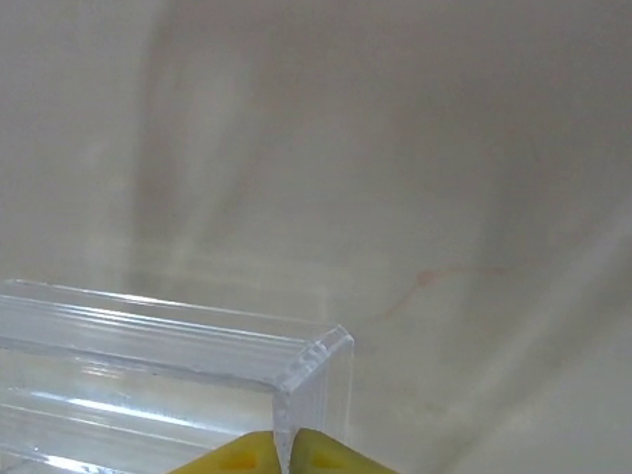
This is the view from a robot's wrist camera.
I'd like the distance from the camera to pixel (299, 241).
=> 159 millimeters
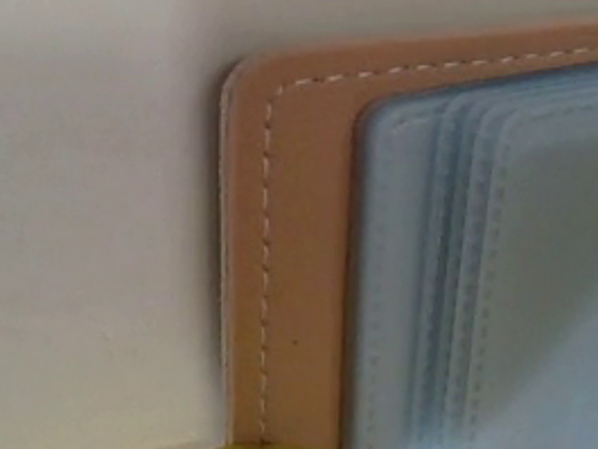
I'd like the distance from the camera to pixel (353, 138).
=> 81 millimeters
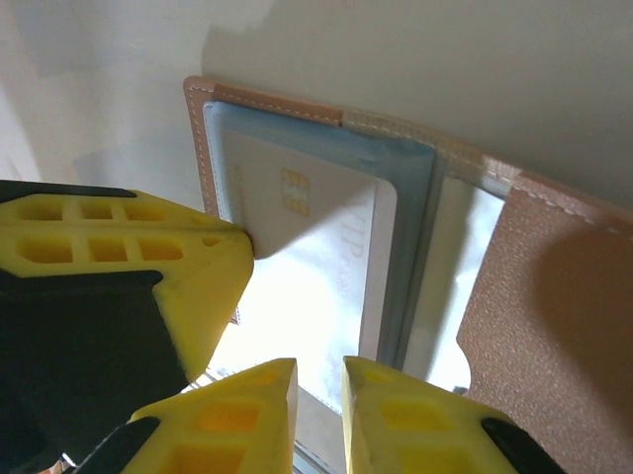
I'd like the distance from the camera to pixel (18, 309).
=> 71 millimeters
